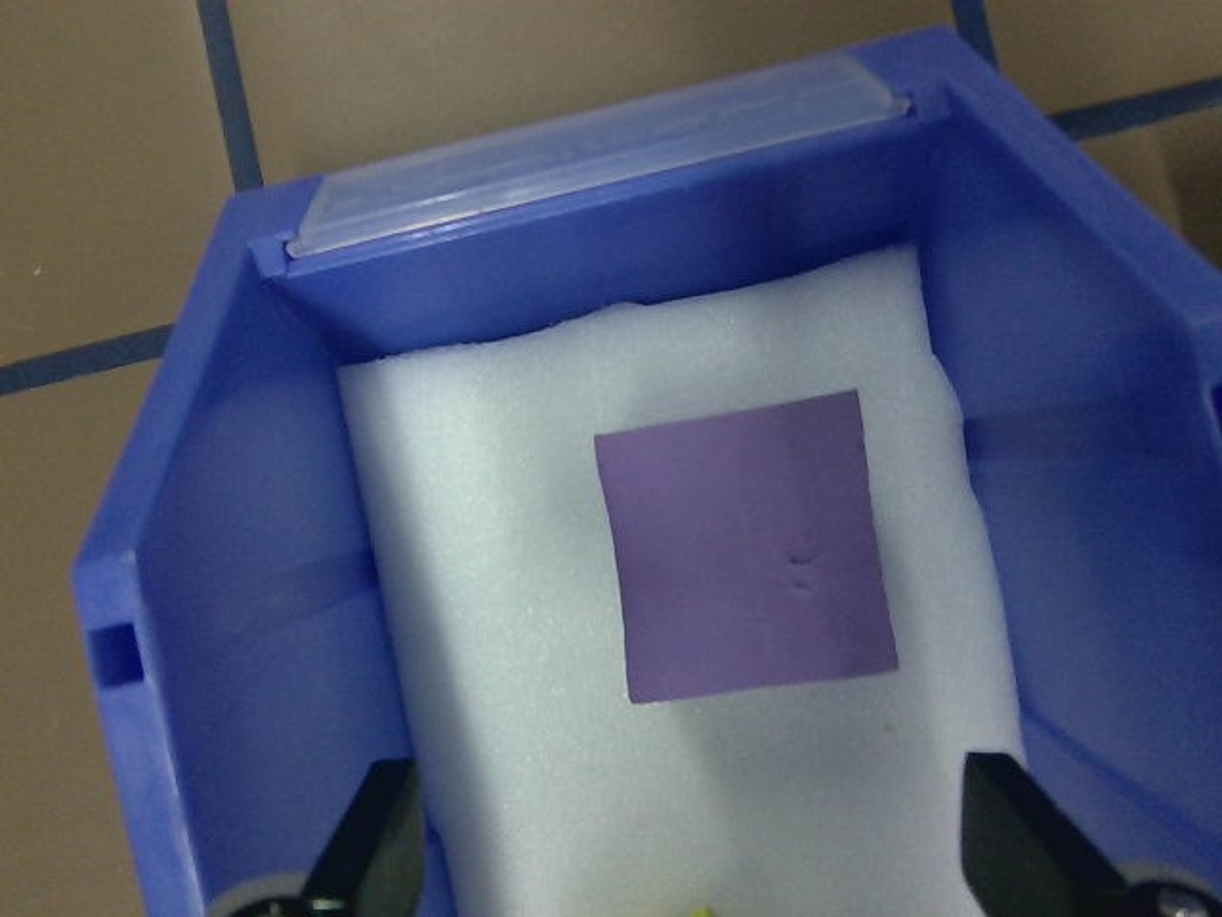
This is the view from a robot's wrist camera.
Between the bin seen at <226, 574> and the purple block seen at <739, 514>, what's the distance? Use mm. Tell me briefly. Best guess: 107 mm.
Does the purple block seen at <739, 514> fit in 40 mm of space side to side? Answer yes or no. no
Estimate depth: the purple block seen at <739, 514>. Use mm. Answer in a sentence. I'd say 191 mm.
